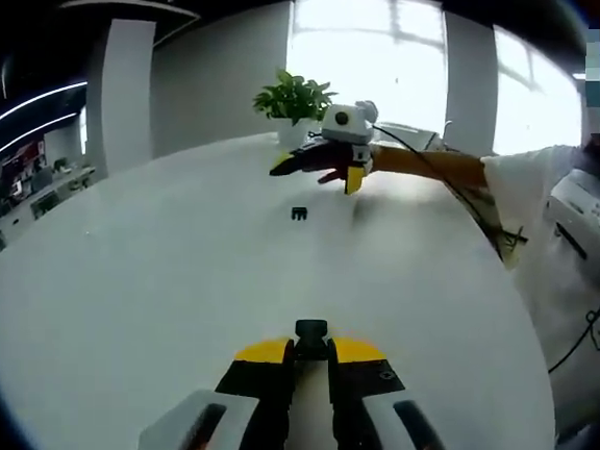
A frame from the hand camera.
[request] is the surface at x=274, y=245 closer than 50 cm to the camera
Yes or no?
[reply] Yes.
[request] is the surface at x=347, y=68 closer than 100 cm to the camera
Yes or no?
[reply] No.
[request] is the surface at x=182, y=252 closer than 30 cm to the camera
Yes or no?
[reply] Yes.
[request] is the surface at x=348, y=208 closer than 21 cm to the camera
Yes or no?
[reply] No.
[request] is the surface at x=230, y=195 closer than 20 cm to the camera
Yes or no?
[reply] No.
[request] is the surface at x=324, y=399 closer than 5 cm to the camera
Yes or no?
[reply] No.
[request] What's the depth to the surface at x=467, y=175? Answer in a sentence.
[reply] The surface at x=467, y=175 sits 32 cm from the camera.
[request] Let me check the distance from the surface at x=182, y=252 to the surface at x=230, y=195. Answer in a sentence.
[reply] The vector from the surface at x=182, y=252 to the surface at x=230, y=195 has a length of 18 cm.
